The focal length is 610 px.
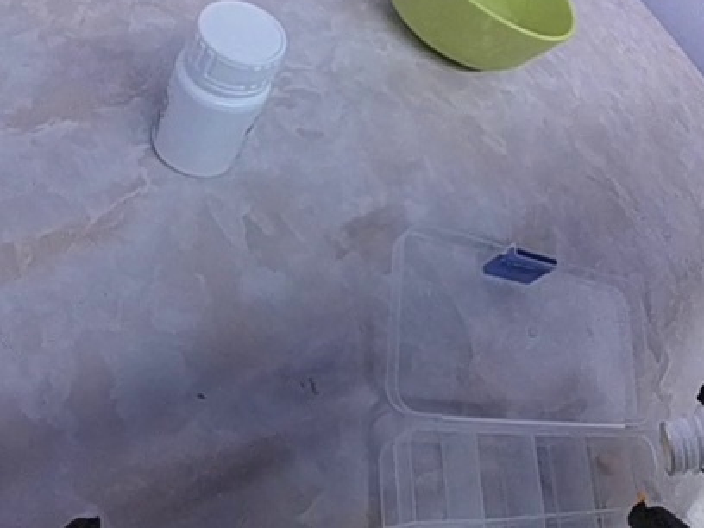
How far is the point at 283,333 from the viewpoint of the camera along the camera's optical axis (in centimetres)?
19.8

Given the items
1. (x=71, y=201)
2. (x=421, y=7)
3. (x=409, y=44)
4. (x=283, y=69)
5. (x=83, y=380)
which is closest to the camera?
(x=83, y=380)

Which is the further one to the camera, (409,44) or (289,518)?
(409,44)

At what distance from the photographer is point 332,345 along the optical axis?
204mm

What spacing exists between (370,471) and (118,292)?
0.320ft

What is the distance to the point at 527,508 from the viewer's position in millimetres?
206

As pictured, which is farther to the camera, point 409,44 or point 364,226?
point 409,44

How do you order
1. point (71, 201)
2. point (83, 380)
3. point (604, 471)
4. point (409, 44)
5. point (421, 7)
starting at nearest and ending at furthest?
point (83, 380), point (71, 201), point (604, 471), point (421, 7), point (409, 44)

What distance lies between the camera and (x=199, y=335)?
18.5 centimetres

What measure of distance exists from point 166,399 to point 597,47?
408 mm

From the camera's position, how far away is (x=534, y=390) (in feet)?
0.77

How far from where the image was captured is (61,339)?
164 mm

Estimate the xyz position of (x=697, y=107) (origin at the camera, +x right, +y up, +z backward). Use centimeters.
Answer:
(31.1, 14.0, -47.6)

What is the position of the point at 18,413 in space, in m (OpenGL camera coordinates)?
(-0.093, -0.042, -0.149)

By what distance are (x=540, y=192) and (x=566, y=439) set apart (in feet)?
0.42

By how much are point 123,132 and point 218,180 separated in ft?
0.13

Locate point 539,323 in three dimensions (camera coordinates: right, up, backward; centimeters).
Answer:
(8.0, -2.6, -25.3)

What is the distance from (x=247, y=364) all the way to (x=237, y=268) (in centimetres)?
3.4

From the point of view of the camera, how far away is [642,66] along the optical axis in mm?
455

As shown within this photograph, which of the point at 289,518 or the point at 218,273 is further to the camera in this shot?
the point at 218,273

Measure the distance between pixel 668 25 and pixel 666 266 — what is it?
440 mm

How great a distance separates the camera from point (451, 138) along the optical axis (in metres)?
0.28

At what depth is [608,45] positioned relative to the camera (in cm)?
43.9
